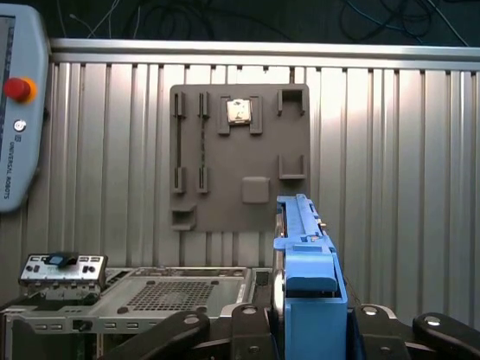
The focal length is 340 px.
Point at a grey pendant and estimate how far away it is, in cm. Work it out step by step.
Position in the image: (17, 109)
Endpoints: (25, 5), (25, 200)
Span in the image = 200 - 5 = 195 px
True span ≈ 27.9 cm
Depth = focal length * true span / span in the image = 340 * 27.9 / 195 = 48.6 cm
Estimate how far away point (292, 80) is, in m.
0.522
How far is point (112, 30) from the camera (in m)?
1.358
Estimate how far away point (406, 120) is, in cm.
51.9
